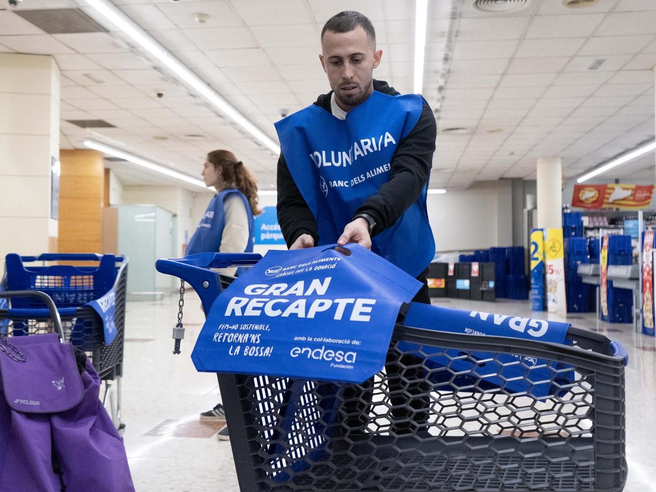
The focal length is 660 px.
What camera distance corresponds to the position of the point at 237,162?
11.8 feet

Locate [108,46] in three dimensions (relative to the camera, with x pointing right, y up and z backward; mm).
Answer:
(-2302, 2097, -6908)

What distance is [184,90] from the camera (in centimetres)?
858

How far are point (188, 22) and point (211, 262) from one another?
18.2 feet

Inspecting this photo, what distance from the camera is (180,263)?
3.40ft

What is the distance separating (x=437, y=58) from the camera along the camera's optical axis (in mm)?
7198

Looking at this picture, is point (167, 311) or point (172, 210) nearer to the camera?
point (167, 311)

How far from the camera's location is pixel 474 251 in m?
18.9

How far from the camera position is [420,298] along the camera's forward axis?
1.48 metres

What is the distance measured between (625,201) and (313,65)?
29.1 feet

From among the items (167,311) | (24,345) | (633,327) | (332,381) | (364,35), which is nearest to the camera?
(332,381)

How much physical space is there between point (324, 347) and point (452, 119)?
989 centimetres

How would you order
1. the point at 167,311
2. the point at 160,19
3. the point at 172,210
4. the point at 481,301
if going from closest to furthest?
the point at 160,19 < the point at 167,311 < the point at 481,301 < the point at 172,210

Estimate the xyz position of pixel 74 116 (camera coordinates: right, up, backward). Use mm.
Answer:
(-3948, 2015, -10272)

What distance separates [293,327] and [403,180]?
0.47 meters

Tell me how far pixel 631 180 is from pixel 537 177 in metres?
6.11

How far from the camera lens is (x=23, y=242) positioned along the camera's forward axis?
23.2ft

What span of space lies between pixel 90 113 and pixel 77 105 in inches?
18.8

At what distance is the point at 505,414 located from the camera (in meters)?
0.87

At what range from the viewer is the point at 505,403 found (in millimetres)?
884

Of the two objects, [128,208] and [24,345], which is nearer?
[24,345]

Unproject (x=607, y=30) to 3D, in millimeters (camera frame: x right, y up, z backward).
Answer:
(2699, 2082, -6297)

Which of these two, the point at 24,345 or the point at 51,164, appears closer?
the point at 24,345
